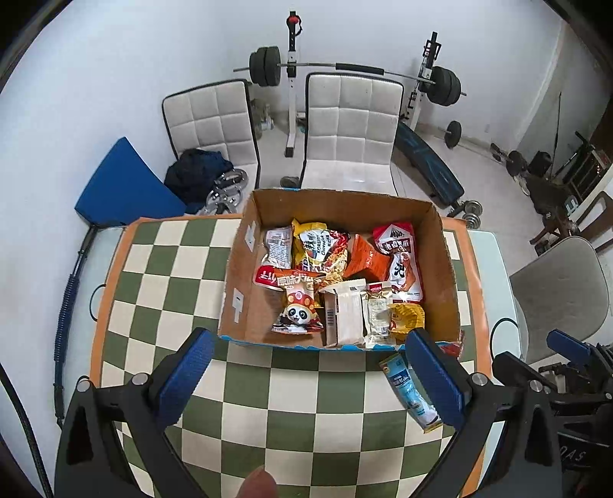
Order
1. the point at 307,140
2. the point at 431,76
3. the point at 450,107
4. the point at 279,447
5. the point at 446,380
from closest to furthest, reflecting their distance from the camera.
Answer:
the point at 446,380 → the point at 279,447 → the point at 307,140 → the point at 431,76 → the point at 450,107

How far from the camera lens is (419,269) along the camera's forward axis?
424 millimetres

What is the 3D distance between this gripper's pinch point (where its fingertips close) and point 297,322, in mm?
217

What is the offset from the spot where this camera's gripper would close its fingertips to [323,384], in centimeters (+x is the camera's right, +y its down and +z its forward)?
(2.5, 16.9, 22.0)

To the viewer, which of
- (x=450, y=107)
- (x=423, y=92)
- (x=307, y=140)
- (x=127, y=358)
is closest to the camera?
(x=127, y=358)

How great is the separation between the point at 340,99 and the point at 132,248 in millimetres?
890

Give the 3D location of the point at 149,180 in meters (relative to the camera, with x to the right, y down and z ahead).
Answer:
(-0.568, -0.289, 0.671)

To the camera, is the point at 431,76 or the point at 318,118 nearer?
the point at 318,118

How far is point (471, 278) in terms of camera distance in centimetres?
43.2

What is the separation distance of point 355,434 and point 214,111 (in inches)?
44.59

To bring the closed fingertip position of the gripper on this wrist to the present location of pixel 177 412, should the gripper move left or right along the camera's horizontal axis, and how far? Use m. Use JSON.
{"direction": "left", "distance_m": 0.050}

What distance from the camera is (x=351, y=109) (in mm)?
808

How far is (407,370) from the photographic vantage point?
0.335 meters

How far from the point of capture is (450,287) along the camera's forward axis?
12.48 inches

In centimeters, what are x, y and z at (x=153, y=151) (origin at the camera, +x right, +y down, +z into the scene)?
(-64.5, -45.3, 74.9)

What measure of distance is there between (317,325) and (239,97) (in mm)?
902

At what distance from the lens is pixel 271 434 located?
12.15 inches

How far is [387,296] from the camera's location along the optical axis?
15.29 inches

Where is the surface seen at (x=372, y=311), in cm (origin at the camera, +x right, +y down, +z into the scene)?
(11.0, 8.6, 38.3)

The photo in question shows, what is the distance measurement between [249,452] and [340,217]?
0.461 metres

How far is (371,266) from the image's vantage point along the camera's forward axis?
383mm

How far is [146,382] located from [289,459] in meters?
0.366

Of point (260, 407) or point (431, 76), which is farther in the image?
point (431, 76)

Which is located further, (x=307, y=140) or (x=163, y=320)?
(x=307, y=140)

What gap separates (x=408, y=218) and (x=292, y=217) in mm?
223

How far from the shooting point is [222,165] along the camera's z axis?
94.4 cm

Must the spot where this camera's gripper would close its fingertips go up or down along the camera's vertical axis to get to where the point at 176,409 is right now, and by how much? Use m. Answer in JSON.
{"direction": "down", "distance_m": 0.022}
